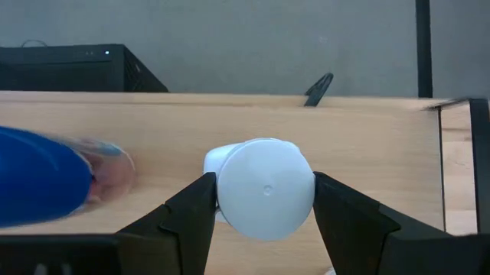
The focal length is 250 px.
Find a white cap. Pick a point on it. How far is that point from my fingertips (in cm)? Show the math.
Where the fingertips would meet: pixel (267, 181), depth ~ 10.9 cm
White cap: pixel (264, 173), depth ~ 9.9 cm
Ahead = object depth - fingertip depth = 9.9 - 10.9 = -1.0 cm
Right of the fingertips ~ -0.2 cm
Down from the fingertips ~ -0.5 cm
Distance = sqrt(ahead**2 + right**2 + down**2) = sqrt((-1.0)**2 + (-0.2)**2 + (-0.5)**2) = 1.1 cm
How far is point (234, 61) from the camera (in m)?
1.205
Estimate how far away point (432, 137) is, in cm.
18.6
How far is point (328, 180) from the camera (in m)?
0.096
